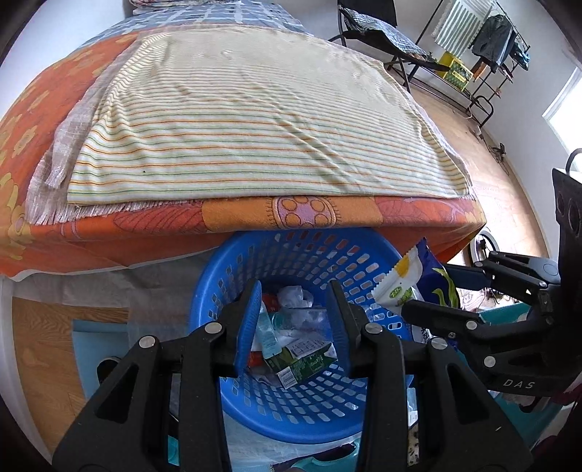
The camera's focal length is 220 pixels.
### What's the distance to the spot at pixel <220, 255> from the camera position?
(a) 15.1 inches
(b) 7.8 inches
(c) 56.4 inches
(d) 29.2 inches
b

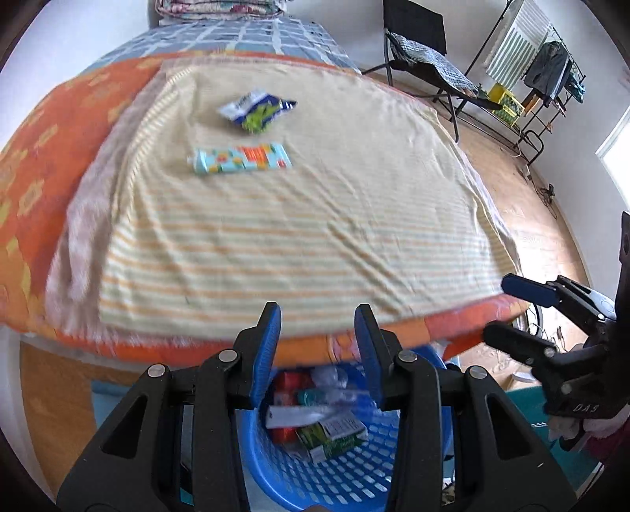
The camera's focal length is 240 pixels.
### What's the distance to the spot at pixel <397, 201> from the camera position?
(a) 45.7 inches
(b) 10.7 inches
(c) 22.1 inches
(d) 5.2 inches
b

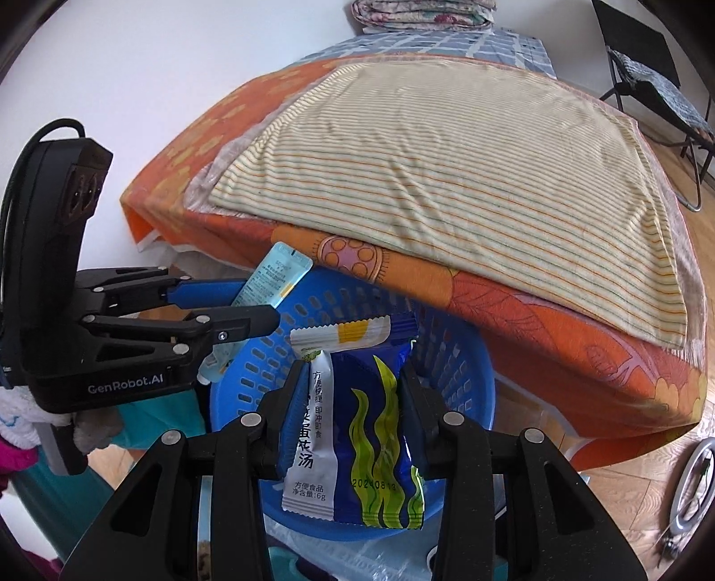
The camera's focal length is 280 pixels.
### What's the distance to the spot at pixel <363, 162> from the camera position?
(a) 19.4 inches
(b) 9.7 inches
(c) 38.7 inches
b

